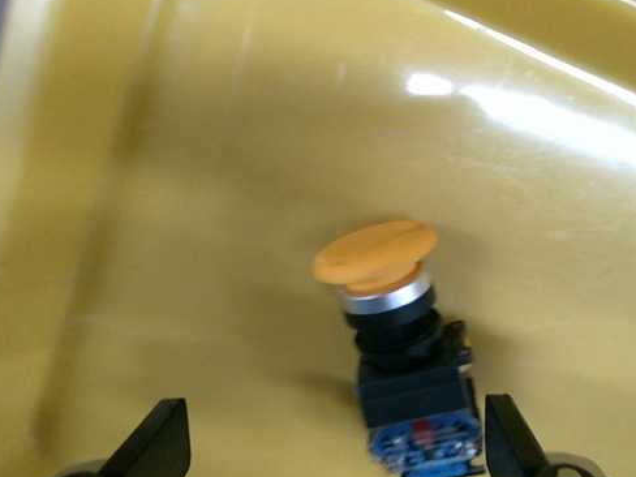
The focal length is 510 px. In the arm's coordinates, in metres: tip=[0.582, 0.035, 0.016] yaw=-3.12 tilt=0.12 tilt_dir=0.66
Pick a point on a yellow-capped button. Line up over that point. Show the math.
Yellow-capped button: at (399, 343)
Going straight down, the gripper lands at: (345, 377)
Gap right in the image ~ 0.021 m
Gap up in the image ~ 0.026 m
Image right, in the arm's axes = (cos(yaw), sin(yaw)) = (cos(-3.12), sin(-3.12)) = (-1.000, -0.022)
Image up, in the arm's axes = (-sin(yaw), cos(yaw)) = (0.022, -1.000)
Move = gap right * image right + gap up * image up = 0.021 * (-1.000, -0.022) + 0.026 * (0.022, -1.000) = (-0.020, -0.026) m
New position = tip + move = (0.582, 0.035) + (-0.020, -0.026) = (0.562, 0.009) m
Length of the move = sqrt((-0.020)**2 + (-0.026)**2) = 0.033 m
Lined up before the move (within 0.02 m)? 0.033 >= 0.02, so no
